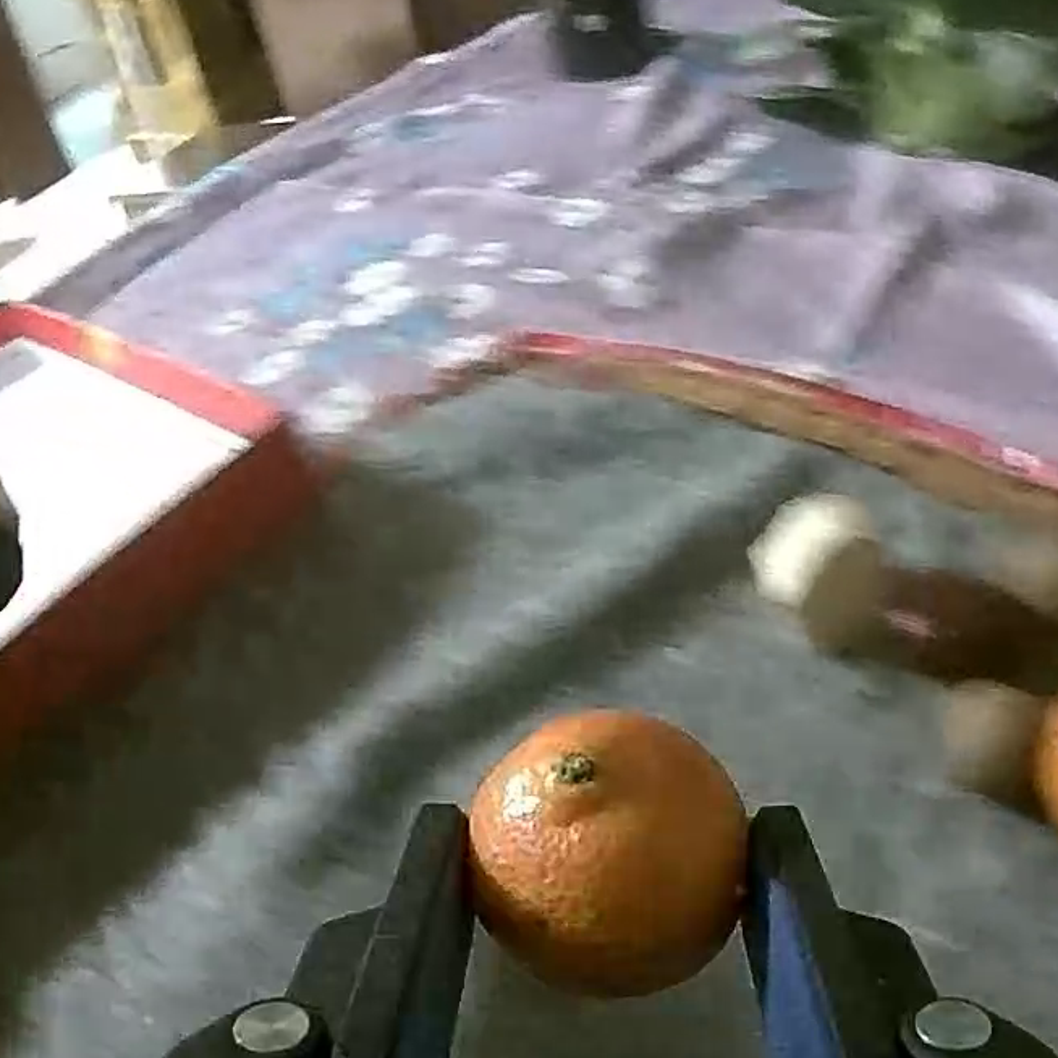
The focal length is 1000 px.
Judging by the image, how wide do you think the orange is (millimeters)? Number only.
Answer: 31
What depth would a depth sensor at the camera report for the tray (millimeters)? Number only.
Answer: 303
What's the z-distance of the orange from the camera (millimeters)? Number only.
Answer: 102
distance from the tray at [194, 408] to the mat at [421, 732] (millimeters)? Number only.
Answer: 158
